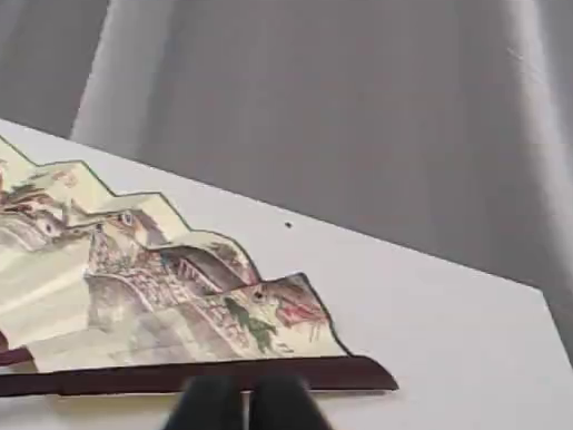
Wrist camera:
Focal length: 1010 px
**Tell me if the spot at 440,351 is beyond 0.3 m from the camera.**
yes

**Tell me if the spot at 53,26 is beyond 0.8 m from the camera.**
yes

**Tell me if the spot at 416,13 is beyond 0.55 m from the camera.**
yes

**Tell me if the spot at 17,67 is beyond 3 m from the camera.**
no

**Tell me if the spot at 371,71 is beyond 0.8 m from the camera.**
yes

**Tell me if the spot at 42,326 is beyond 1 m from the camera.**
no

